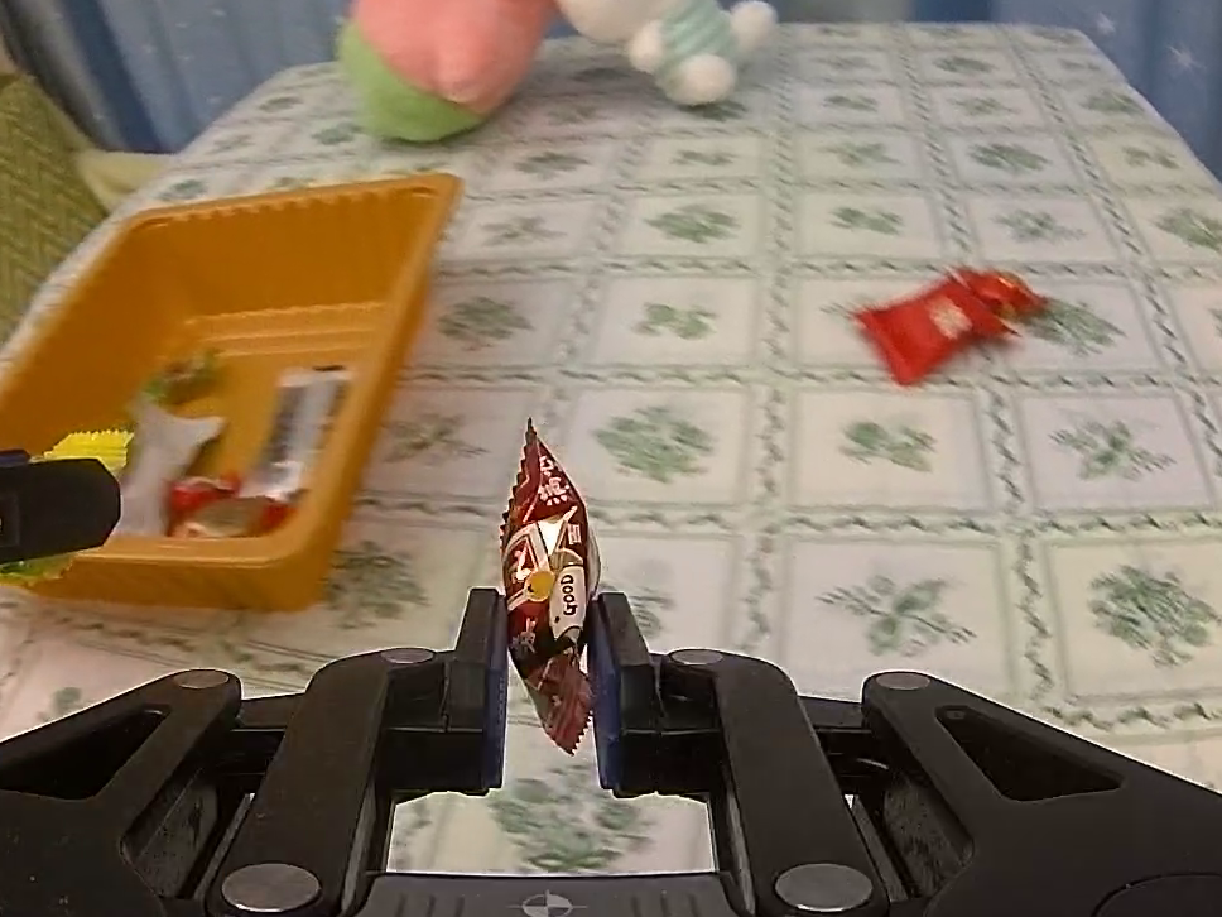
Query: If the robot picked up the orange plastic tray seen at (306, 275) and carried it over to the red-brown snack packet seen at (544, 538), would it move up or down in the image?
Result: Down.
Query: I need the red snack seen at (923, 332) at the orange plastic tray seen at (306, 275). Do I move it left or right in the picture?
Result: Left.
Query: i need to know: does the red-brown snack packet seen at (544, 538) go farther from the camera or closer to the camera when it's moved to the red snack seen at (923, 332)?
Result: Farther.
